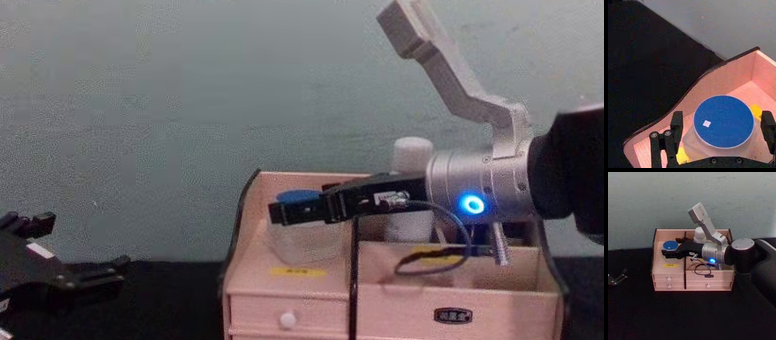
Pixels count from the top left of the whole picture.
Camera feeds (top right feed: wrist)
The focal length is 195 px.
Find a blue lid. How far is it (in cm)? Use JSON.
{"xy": [723, 121], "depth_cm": 14.4}
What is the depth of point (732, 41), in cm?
40.0
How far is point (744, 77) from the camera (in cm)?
26.8
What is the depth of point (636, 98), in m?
0.365
